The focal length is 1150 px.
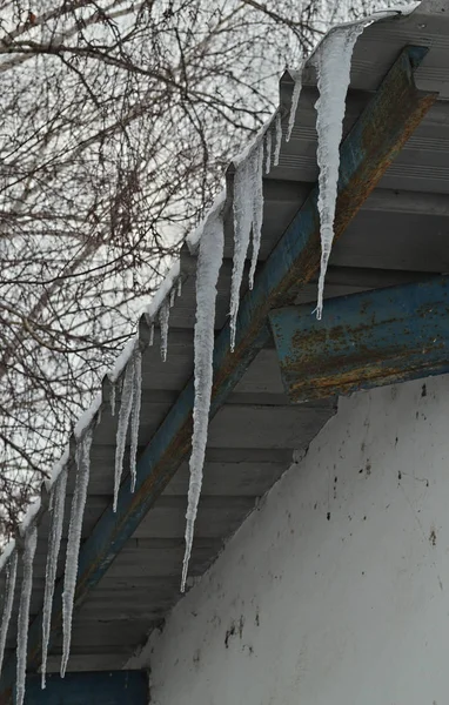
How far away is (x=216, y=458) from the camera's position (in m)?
3.81

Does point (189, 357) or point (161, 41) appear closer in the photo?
point (189, 357)

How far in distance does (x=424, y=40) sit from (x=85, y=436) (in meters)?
1.88

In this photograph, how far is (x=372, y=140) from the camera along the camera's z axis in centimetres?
231

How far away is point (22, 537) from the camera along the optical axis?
4160 mm

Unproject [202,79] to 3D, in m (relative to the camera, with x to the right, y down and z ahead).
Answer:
(-0.16, -2.03, 8.52)

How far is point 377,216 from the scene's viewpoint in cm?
271

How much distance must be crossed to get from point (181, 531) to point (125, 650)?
144 cm

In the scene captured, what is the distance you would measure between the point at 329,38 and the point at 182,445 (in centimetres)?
169

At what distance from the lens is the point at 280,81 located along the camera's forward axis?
2.16 m

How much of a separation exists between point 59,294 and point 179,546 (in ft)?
11.3

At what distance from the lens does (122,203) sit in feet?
22.8

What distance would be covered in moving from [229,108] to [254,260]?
5.83 meters

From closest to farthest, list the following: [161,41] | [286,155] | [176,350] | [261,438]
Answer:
[286,155] → [176,350] → [261,438] → [161,41]

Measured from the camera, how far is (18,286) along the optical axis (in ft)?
26.3

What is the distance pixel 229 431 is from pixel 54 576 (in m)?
0.96

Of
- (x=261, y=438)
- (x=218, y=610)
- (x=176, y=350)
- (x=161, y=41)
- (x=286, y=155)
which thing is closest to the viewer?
(x=286, y=155)

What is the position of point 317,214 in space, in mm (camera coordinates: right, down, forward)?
(210, -311, 2578)

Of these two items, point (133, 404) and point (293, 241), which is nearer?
point (293, 241)

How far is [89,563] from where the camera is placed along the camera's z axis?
429cm

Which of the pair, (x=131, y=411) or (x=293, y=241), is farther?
(x=131, y=411)

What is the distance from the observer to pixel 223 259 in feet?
9.11

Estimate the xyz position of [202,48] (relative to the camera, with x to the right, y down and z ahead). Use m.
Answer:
(-0.17, -2.31, 8.71)
